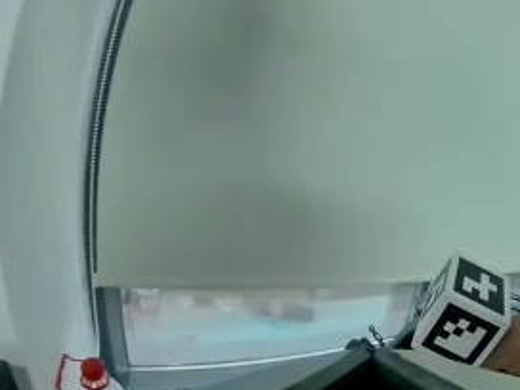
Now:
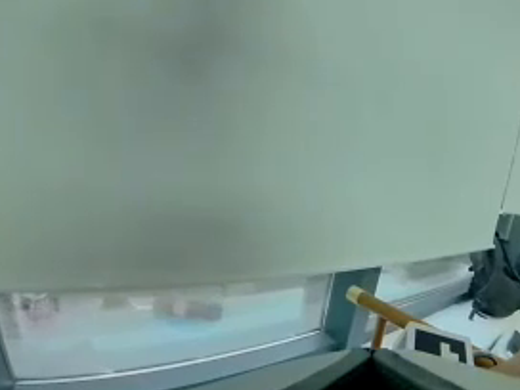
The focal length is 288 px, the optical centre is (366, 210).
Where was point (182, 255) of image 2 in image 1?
[312, 260]
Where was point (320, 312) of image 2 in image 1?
[404, 319]
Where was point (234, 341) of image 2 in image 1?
[326, 340]
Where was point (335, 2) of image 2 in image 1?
[434, 43]
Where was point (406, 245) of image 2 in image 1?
[480, 258]
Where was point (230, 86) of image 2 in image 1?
[356, 120]
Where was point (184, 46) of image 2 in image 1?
[321, 86]
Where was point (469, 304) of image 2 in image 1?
out of view
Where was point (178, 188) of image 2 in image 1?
[314, 204]
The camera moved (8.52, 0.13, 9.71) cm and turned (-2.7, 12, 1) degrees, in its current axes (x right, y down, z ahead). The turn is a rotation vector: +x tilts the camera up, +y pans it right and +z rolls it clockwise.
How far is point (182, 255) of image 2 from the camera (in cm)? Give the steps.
Match in image 1: (312, 260)
Lens distortion: too large to triangulate
Estimated depth ≈ 42.5 cm
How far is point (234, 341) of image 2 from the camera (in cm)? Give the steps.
Match in image 1: (326, 340)
Lens distortion: too large to triangulate
Estimated depth ≈ 77.6 cm
